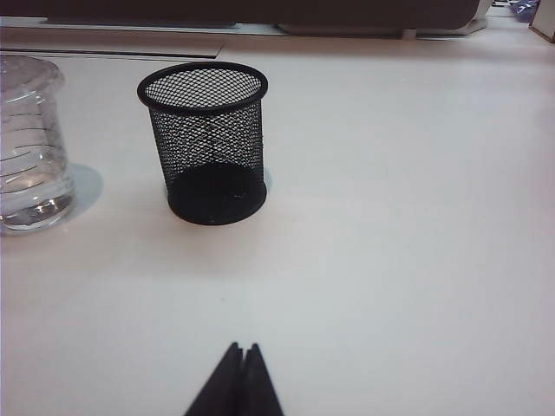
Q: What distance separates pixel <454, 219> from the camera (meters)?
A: Pixel <454, 219> sits about 0.321 meters away.
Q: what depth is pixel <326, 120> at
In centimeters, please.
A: It's 45.6 centimeters away.
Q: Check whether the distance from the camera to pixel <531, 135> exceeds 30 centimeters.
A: yes
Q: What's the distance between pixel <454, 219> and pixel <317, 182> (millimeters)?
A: 119 millimeters
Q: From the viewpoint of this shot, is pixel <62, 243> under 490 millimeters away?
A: yes
